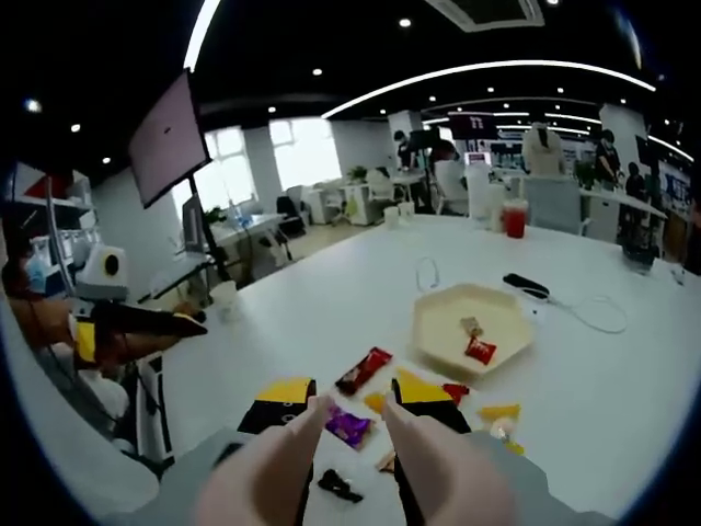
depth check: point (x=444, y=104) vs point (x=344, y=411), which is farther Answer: point (x=444, y=104)
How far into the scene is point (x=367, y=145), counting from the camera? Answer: 5839 millimetres
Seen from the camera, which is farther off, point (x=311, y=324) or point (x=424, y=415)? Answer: point (x=311, y=324)
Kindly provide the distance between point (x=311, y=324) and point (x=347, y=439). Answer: 266 millimetres
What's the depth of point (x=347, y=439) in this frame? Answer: 216 millimetres
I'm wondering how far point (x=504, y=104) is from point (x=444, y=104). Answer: 1739 millimetres
